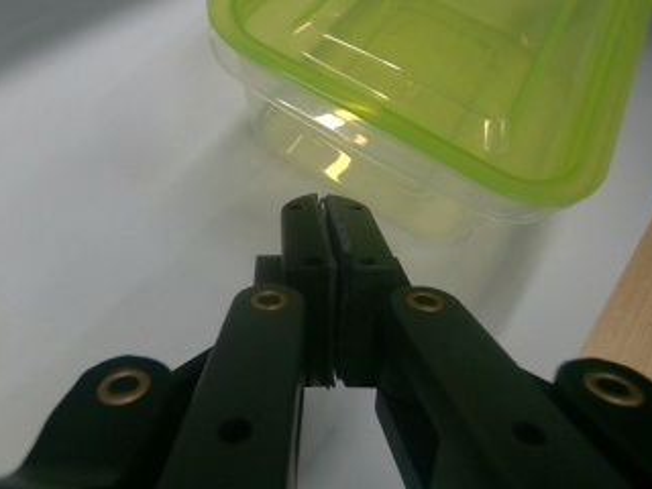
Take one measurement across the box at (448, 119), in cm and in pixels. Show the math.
Physical size ~ 11.6 cm
Edges: (251, 119), (620, 119)
Size in the image = 620 - 251 = 369 px
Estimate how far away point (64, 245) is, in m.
0.13
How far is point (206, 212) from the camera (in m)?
0.15
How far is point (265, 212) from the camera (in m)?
0.15
